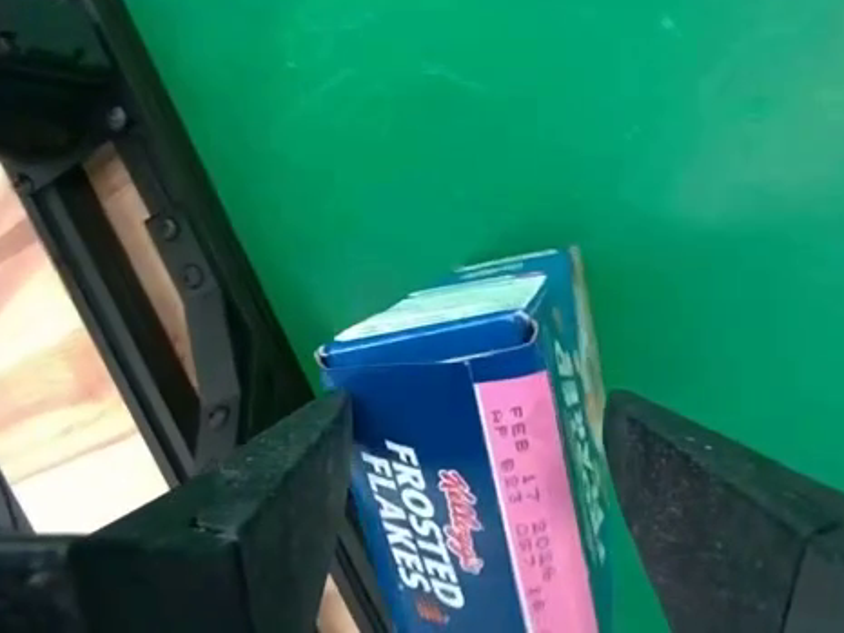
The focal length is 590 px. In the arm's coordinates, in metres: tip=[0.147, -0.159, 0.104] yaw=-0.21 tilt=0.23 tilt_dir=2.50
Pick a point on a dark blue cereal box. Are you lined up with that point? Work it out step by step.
Dark blue cereal box: pixel (449, 369)
Spot straight below the gripper: (480, 414)
Error right in the image ~ -0.003 m
Error up in the image ~ 0.016 m
Image right, in the arm's axes = (cos(yaw), sin(yaw)) = (cos(-0.21), sin(-0.21)) = (0.978, -0.208)
Image up, in the arm's axes = (-sin(yaw), cos(yaw)) = (0.208, 0.978)
Move = error right * image right + error up * image up = -0.003 * (0.978, -0.208) + 0.016 * (0.208, 0.978) = (0.000, 0.016) m
Goal = tip + move = (0.147, -0.159) + (0.000, 0.016) = (0.147, -0.143) m
Length of the move = sqrt(0.000**2 + 0.016**2) = 0.016 m
Lined up (within 0.02 m)? 0.016 < 0.02, so yes
